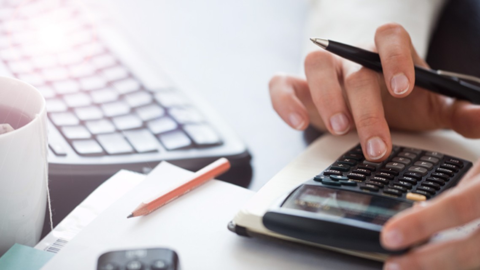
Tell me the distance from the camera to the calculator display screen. 39.9 cm
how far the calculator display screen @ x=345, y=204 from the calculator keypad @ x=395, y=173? 5.4 cm
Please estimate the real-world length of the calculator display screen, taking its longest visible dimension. 6.3 cm
